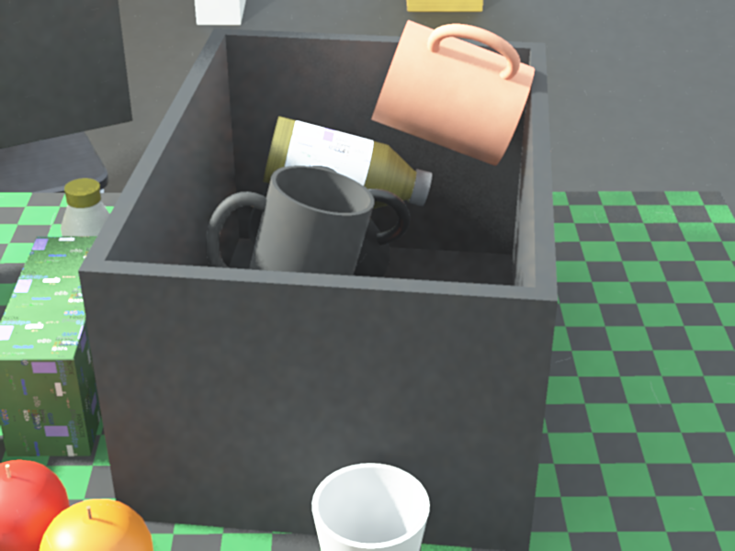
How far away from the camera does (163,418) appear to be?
80.0 cm

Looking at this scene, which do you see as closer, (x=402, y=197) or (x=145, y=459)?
(x=145, y=459)

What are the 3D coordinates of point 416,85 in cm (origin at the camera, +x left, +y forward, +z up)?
(-4.0, 94.9, 15.4)

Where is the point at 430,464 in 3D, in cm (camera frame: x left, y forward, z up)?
(-4.3, 79.8, -12.9)

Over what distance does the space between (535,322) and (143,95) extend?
3.005 m

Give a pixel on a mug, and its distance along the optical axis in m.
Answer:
[455,90], 0.948 m

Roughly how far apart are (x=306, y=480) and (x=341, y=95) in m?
0.403

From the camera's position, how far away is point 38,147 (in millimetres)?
2303

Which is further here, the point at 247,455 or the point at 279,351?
the point at 247,455

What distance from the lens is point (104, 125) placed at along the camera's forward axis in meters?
1.143

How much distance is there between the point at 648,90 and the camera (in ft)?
11.818

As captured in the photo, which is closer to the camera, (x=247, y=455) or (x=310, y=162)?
(x=247, y=455)

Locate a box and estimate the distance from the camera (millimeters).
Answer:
[49, 356], 864 millimeters

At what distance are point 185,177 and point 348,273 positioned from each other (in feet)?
0.579

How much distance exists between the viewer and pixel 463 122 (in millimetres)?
956

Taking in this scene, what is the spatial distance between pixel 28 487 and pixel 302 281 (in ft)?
0.814

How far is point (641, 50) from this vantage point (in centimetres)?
386.0

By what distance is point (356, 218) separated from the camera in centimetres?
82.5

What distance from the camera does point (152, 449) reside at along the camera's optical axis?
32.20 inches
